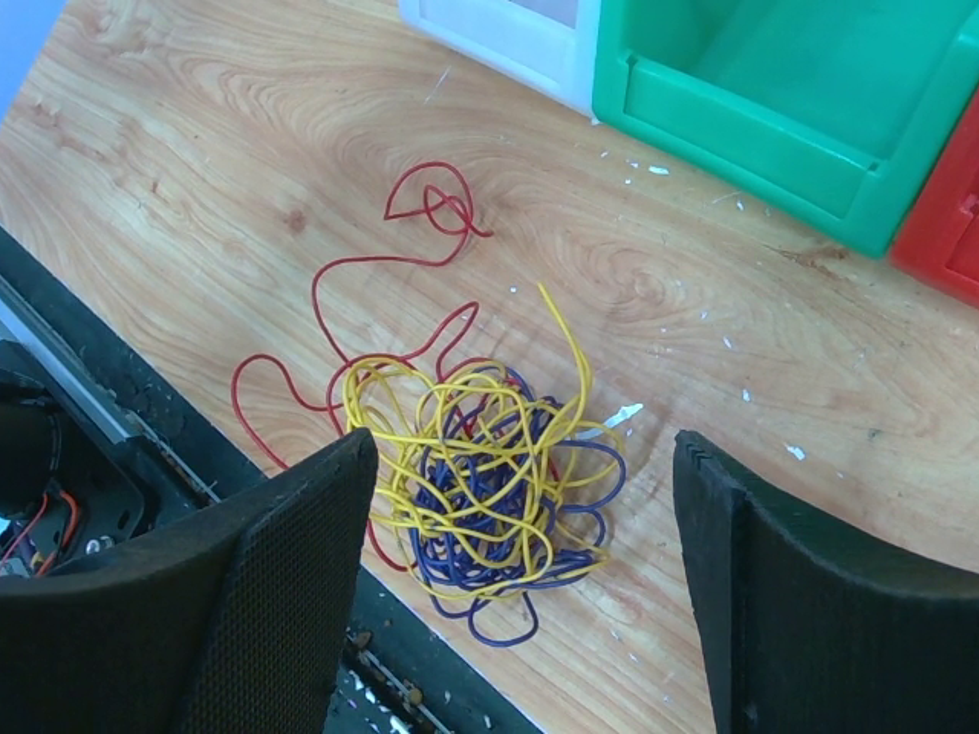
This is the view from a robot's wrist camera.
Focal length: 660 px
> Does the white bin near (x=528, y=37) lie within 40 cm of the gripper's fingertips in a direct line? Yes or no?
yes
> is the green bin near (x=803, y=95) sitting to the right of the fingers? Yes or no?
yes
